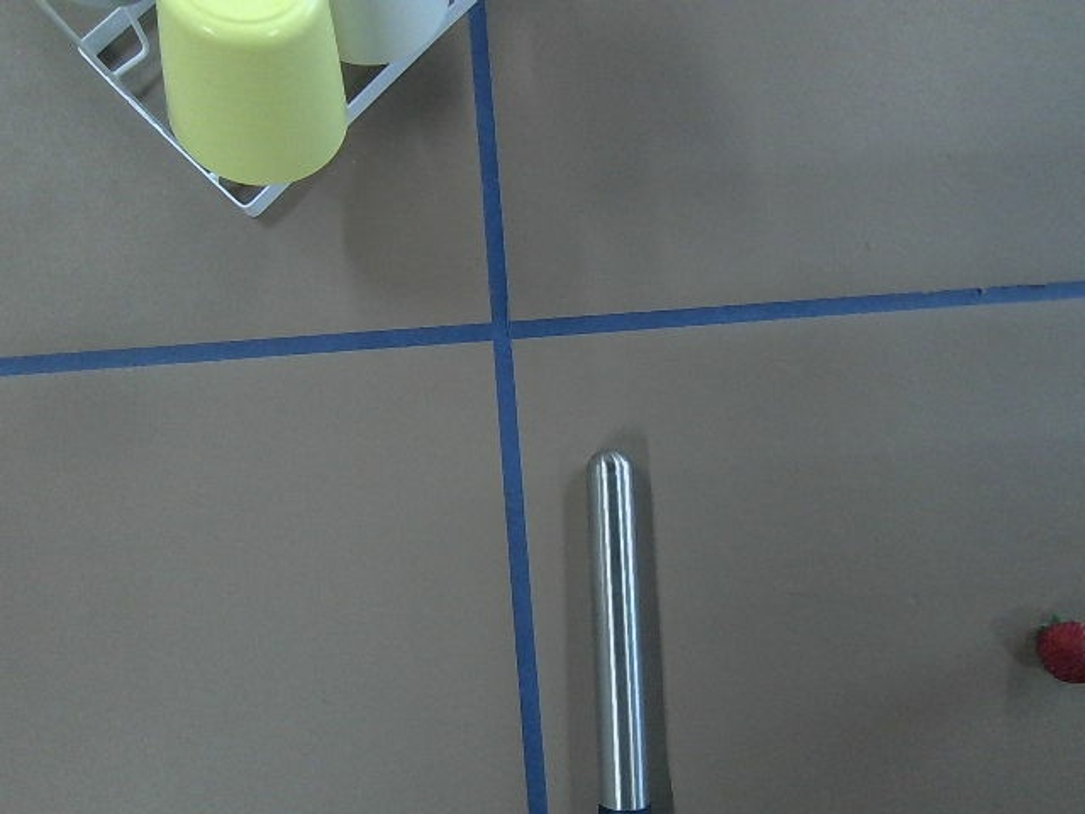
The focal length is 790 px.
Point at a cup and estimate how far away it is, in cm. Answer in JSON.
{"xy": [250, 66], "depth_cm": 29.9}
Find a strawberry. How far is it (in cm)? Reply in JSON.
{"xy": [1060, 643], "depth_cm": 39.6}
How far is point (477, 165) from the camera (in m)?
0.435
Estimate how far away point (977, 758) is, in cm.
41.0
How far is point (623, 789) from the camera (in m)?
0.389
